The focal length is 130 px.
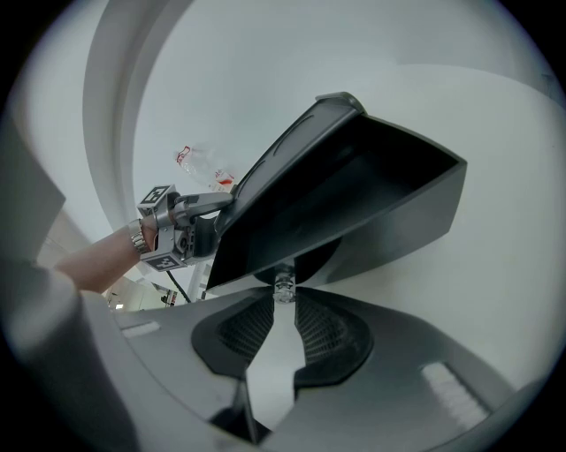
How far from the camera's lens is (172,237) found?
0.168 metres

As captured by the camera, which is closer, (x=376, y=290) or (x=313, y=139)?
(x=313, y=139)

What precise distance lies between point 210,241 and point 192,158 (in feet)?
1.233

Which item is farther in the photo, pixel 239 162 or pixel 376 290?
pixel 239 162

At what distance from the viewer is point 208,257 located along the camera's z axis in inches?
8.84

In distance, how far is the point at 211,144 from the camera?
15.42 inches

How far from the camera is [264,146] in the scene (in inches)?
16.21

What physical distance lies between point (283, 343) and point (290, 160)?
28.0 cm

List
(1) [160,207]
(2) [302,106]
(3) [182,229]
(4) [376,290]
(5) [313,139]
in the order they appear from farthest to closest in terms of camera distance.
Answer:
(2) [302,106]
(3) [182,229]
(1) [160,207]
(4) [376,290]
(5) [313,139]

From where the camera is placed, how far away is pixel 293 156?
0.118 metres

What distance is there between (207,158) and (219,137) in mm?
99

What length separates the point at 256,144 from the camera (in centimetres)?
40.5

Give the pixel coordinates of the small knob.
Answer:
(284,285)

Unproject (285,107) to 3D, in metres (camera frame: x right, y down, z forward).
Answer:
(0.001, -0.341, 0.318)

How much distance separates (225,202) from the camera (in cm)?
21.6

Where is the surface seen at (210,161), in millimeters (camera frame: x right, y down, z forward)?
(-282, -233, 440)

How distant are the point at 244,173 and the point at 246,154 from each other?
0.260 ft

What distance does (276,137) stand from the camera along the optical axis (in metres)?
0.387
